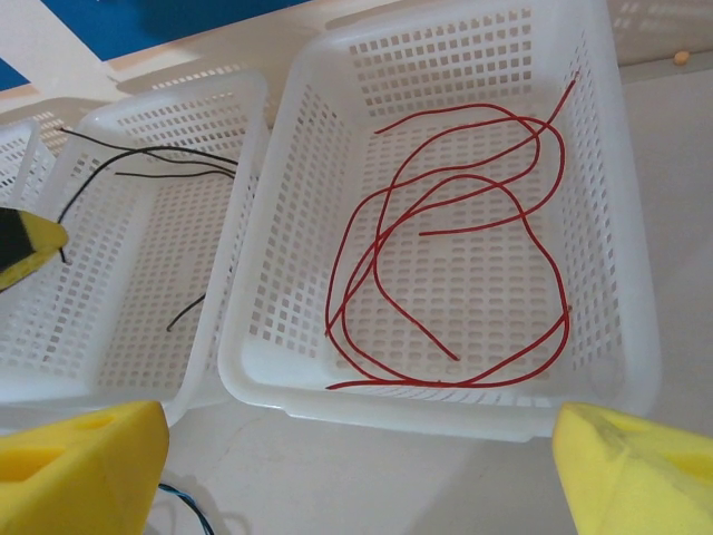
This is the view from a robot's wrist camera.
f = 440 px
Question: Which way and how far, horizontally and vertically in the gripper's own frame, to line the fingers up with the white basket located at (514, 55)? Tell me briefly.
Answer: Shift 0.139 m to the right and 0.067 m up.

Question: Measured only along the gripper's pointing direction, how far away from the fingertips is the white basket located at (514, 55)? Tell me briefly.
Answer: Roughly 0.368 m ahead of the tips.

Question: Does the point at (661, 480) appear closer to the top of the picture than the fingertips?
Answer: No.

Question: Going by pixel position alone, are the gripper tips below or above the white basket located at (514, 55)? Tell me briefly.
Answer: The gripper tips appear below the white basket located at (514, 55) in the shot.

